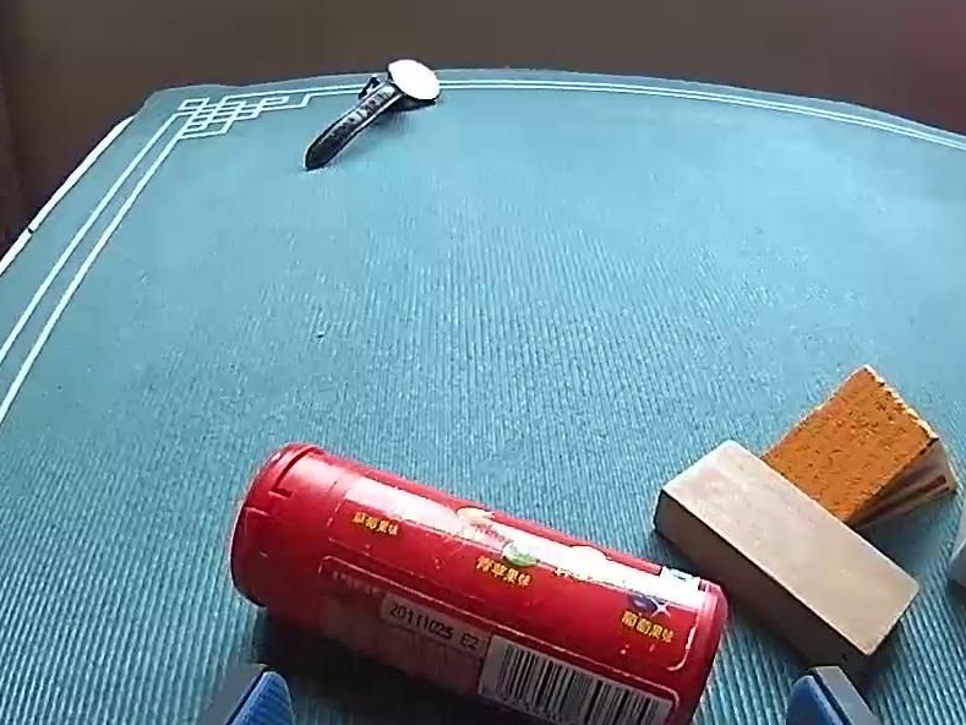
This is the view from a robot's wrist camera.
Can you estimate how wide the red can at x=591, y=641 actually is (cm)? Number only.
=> 3.1
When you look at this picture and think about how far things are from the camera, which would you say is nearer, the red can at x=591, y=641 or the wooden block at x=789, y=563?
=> red can
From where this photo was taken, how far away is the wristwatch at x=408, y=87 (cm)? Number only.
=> 36.3
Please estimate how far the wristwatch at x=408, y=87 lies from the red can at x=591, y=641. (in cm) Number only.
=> 34.3
